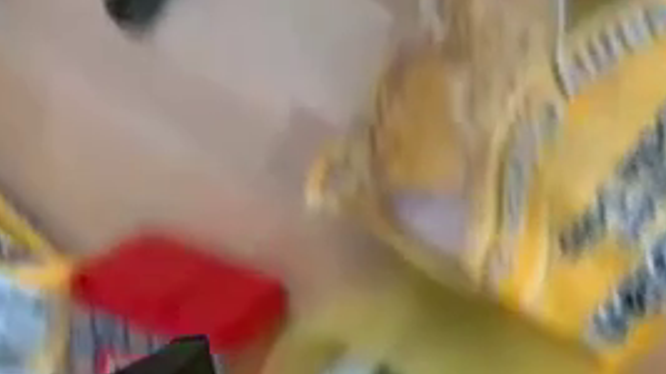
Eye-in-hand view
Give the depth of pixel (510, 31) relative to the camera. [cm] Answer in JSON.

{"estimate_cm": 19.4}

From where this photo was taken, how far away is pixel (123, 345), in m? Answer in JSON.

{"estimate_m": 0.279}

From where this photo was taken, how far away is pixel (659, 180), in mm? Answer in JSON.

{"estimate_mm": 192}

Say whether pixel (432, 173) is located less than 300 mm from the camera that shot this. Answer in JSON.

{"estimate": true}

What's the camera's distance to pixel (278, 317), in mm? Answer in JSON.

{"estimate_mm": 289}

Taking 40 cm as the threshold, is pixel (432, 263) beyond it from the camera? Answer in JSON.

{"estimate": false}

